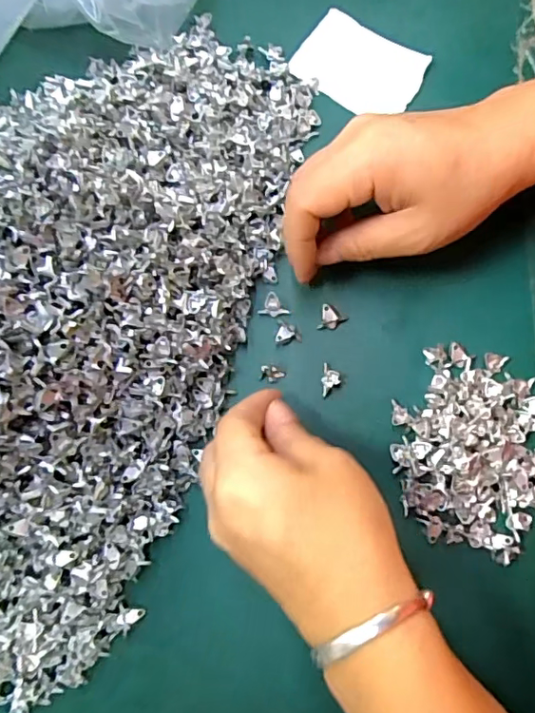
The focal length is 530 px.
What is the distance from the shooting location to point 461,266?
29.7 cm

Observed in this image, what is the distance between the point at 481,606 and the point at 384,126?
0.773 feet

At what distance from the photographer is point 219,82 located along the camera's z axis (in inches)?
12.44

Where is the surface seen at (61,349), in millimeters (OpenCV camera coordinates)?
(-92, -3, 247)

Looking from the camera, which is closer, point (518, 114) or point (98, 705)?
point (518, 114)

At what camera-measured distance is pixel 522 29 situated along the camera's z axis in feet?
1.03

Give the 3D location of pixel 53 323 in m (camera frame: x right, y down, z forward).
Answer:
(-0.095, -0.015, 0.246)

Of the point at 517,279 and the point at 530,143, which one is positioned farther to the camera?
the point at 517,279

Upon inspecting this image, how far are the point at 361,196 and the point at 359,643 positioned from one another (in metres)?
0.18

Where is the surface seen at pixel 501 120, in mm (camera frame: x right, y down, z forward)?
(108, -109, 234)

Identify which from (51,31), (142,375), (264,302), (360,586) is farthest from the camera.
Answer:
(51,31)

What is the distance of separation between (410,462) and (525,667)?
0.12m

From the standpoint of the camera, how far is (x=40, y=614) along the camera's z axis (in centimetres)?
26.8

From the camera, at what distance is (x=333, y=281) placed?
30.3 centimetres

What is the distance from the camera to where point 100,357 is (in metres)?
0.26

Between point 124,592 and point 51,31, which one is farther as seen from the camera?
point 51,31

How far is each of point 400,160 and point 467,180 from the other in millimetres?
32

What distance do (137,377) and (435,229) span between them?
0.16 m

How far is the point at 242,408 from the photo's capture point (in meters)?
0.26

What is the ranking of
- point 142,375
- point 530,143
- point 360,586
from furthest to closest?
1. point 142,375
2. point 530,143
3. point 360,586

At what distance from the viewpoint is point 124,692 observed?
0.894 feet

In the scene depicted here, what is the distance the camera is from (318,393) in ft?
0.95

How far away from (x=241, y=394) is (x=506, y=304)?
0.16 meters
